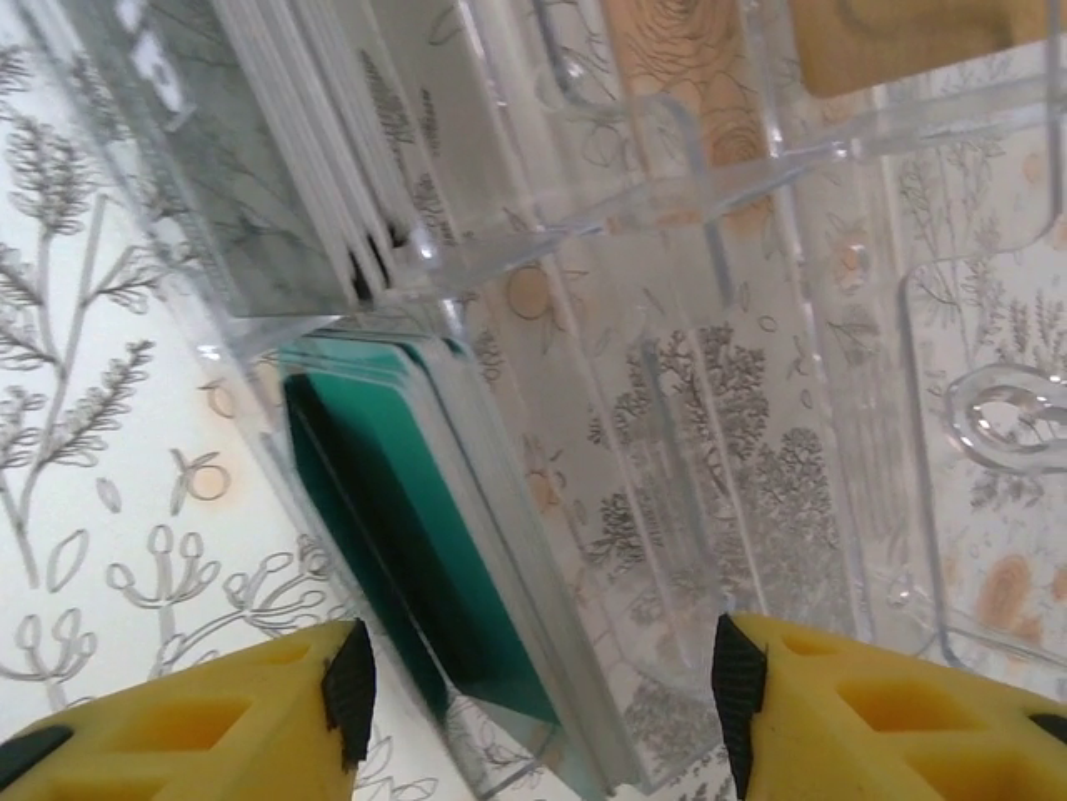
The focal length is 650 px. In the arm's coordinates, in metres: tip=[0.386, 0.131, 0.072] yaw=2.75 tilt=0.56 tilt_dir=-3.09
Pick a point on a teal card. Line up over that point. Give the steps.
Teal card: at (417, 534)
Going straight down, the gripper lands at: (535, 637)
Offset right in the image: about -0.012 m
Offset up in the image: about 0.012 m
Image right, in the arm's axes = (cos(yaw), sin(yaw)) = (cos(2.75), sin(2.75)) = (-0.924, 0.382)
Image up, in the arm's axes = (-sin(yaw), cos(yaw)) = (-0.382, -0.924)
Move = offset right * image right + offset up * image up = -0.012 * (-0.924, 0.382) + 0.012 * (-0.382, -0.924) = (0.007, -0.016) m
Goal = tip + move = (0.386, 0.131) + (0.007, -0.016) = (0.393, 0.115) m
Length of the move = sqrt(0.007^2 + (-0.016)^2) = 0.017 m
Lined up before moving (within 0.02 m)? 0.017 < 0.02, so yes
